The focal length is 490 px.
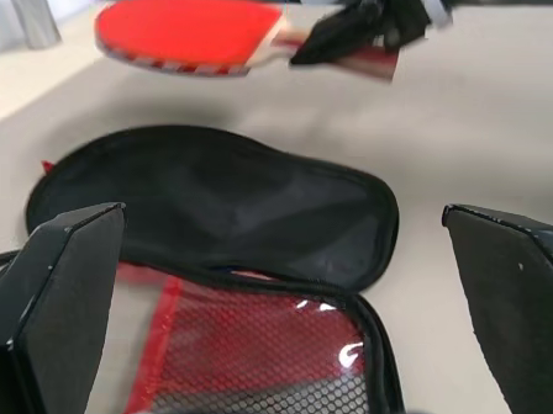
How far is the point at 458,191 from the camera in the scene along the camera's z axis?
35.5cm

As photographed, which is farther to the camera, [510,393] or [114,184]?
[114,184]

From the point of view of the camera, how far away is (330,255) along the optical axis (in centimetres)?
30.5

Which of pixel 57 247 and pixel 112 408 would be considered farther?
pixel 112 408

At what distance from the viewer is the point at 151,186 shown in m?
0.373

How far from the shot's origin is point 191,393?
0.760 feet

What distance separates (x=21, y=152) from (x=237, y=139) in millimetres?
216

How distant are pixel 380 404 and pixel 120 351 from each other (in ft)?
0.446

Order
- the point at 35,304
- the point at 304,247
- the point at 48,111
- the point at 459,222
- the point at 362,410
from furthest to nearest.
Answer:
the point at 48,111, the point at 304,247, the point at 362,410, the point at 459,222, the point at 35,304

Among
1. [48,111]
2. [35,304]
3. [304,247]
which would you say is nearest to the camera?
[35,304]

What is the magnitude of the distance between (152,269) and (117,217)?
21.1cm

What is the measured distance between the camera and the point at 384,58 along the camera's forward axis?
1.241ft

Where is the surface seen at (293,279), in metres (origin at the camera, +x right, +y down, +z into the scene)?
(0.009, 0.042, 0.287)

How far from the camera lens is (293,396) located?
0.231 metres

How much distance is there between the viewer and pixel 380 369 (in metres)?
0.235

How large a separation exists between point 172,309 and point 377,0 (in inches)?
9.69

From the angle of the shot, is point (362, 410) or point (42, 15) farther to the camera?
point (42, 15)

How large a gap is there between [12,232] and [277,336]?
0.226 m

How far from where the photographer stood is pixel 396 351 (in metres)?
0.255

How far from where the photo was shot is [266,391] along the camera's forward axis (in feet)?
0.762

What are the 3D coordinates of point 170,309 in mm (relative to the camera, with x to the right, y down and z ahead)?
(-59, 57, 270)

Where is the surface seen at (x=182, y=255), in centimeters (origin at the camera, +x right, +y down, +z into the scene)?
(-6.0, 3.1, 30.8)

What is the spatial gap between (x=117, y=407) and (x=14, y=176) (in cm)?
26.9
